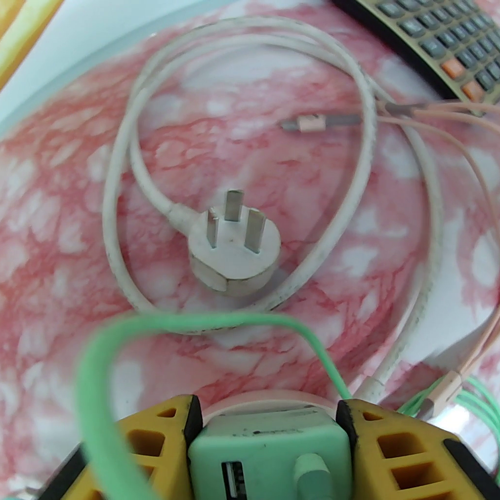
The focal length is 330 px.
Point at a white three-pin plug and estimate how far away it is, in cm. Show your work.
Pixel: (233, 240)
Edges: (200, 214), (267, 282)
Size in the image = sqrt((267 - 200)^2 + (282 - 214)^2) = 95 px
Physical size ≈ 3.8 cm
Depth = focal length * physical size / size in the image = 330 * 3.8 / 95 = 13.2 cm
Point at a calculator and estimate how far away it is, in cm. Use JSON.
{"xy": [452, 42], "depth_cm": 15.8}
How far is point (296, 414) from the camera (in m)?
0.088
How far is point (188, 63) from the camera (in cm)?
16.5
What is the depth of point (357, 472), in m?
0.061
